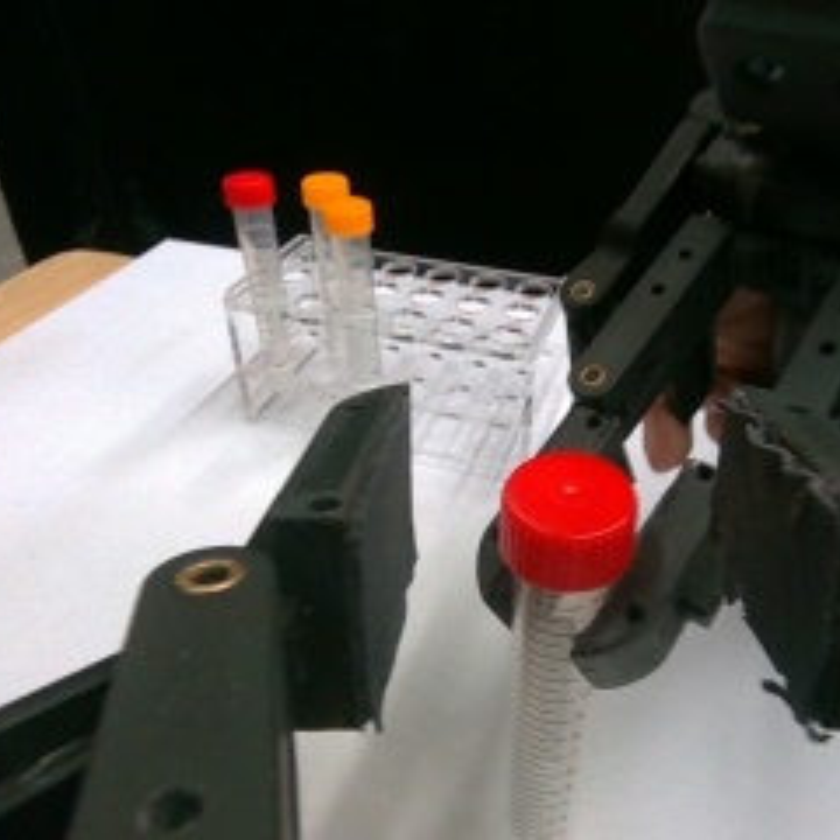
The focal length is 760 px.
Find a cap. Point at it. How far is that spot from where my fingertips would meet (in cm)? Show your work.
Where the fingertips would meet: at (566, 465), depth ≈ 11.2 cm
Cap: at (565, 523), depth ≈ 11.2 cm
Ahead = object depth − fingertip depth = 11.2 − 11.2 = 0.0 cm
Right of the fingertips ≈ 0.0 cm
Down from the fingertips ≈ 0.8 cm
Straight-line distance = √(ahead² + right² + down²) = √(0.0² + 0.0² + 0.8²) = 0.8 cm
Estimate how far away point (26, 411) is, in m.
0.401
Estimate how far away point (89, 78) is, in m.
1.256
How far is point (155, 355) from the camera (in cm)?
45.1
